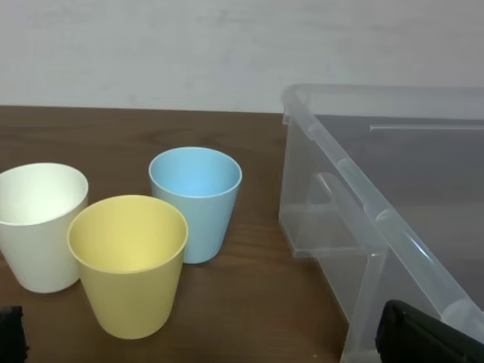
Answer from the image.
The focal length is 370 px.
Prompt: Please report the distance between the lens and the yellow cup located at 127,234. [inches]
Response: 11.0

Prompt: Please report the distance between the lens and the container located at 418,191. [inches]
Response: 16.2

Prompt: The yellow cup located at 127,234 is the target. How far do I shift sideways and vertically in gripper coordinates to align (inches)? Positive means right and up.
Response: [-2.0, -3.2]

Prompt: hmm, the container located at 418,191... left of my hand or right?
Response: right

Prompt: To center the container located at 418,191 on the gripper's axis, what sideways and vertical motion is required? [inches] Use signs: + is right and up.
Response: [9.8, -4.3]

